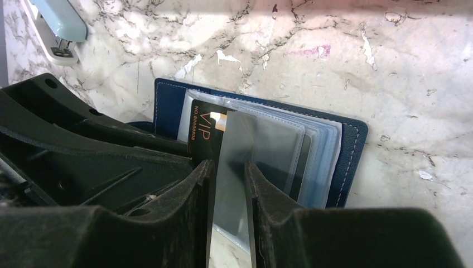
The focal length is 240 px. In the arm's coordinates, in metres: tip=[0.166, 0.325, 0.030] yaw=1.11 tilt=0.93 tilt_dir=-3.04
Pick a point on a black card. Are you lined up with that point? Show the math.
Black card: pixel (203, 134)
Going straight down, the gripper lands at: (240, 162)
Error right in the picture: about -0.029 m
Error up in the picture: about 0.017 m
Picture right, in the arm's axes = (cos(yaw), sin(yaw)) = (cos(1.11), sin(1.11)) = (0.445, 0.896)
Picture up, in the arm's axes = (-sin(yaw), cos(yaw)) = (-0.896, 0.445)
Move = error right * picture right + error up * picture up = -0.029 * (0.445, 0.896) + 0.017 * (-0.896, 0.445) = (-0.028, -0.018) m
New position = tip + move = (0.166, 0.325) + (-0.028, -0.018) = (0.138, 0.307) m
Distance to move = sqrt((-0.028)^2 + (-0.018)^2) = 0.033 m
Lined up (within 0.02 m)? 0.033 >= 0.02, so no
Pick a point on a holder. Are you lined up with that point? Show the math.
Holder: pixel (348, 145)
Going straight down, the gripper lands at: (240, 162)
Error right in the picture: about 0.064 m
Error up in the picture: about 0.016 m
Picture right, in the arm's axes = (cos(yaw), sin(yaw)) = (cos(1.11), sin(1.11)) = (0.445, 0.896)
Picture up, in the arm's axes = (-sin(yaw), cos(yaw)) = (-0.896, 0.445)
Move = error right * picture right + error up * picture up = 0.064 * (0.445, 0.896) + 0.016 * (-0.896, 0.445) = (0.014, 0.064) m
New position = tip + move = (0.166, 0.325) + (0.014, 0.064) = (0.180, 0.389) m
Distance to move = sqrt(0.014^2 + 0.064^2) = 0.066 m
Lined up (within 0.02 m)? 0.066 >= 0.02, so no
